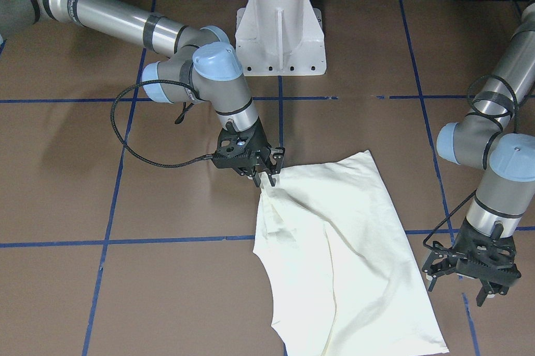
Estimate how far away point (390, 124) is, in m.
0.975
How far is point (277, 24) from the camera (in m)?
0.940
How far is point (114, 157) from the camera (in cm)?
89.7
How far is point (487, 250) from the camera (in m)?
0.543
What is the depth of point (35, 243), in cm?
80.5
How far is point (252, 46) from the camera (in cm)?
105.9
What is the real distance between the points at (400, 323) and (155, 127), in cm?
76.4
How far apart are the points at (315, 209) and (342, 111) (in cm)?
31.0
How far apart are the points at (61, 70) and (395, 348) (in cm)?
112.3
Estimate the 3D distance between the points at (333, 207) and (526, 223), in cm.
47.7
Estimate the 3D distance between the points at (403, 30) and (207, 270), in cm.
92.5
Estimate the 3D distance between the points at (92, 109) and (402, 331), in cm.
95.1
